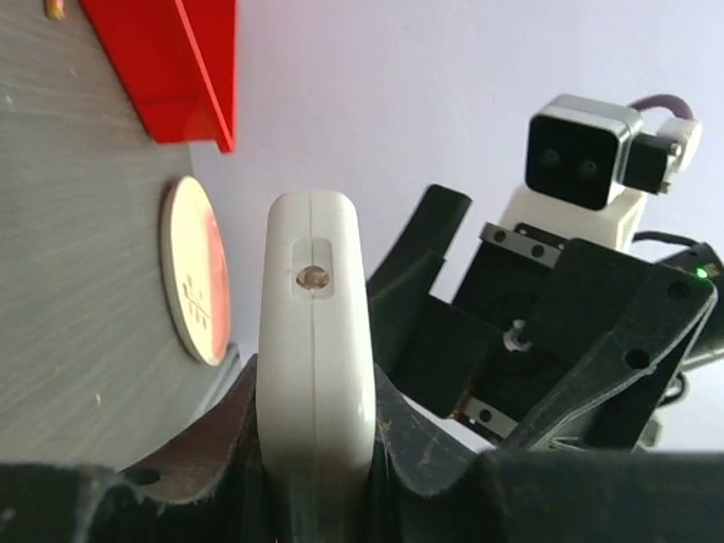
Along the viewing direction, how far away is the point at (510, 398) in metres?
0.262 m
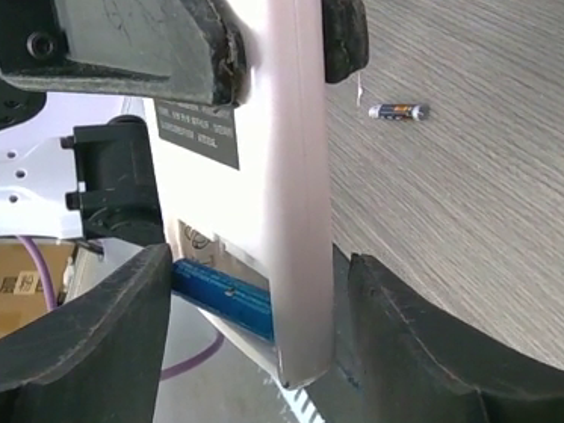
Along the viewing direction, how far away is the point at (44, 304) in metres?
0.901 m
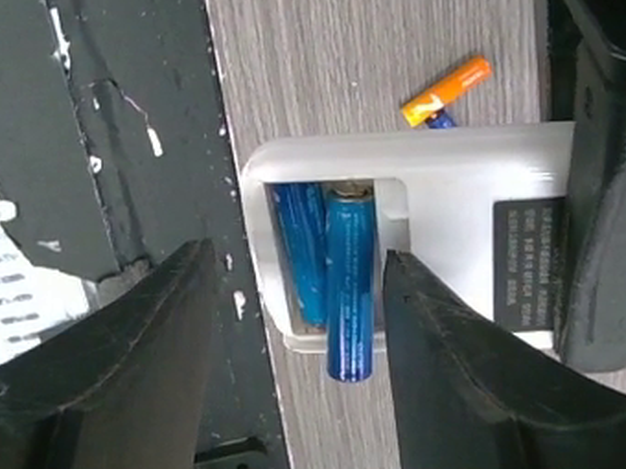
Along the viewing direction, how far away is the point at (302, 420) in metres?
0.407 m
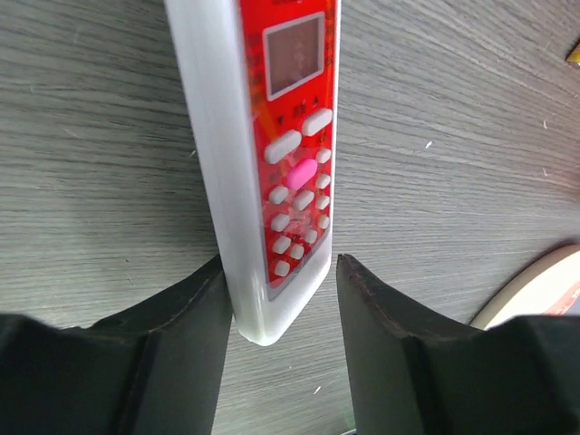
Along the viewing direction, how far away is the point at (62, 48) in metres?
0.088 m
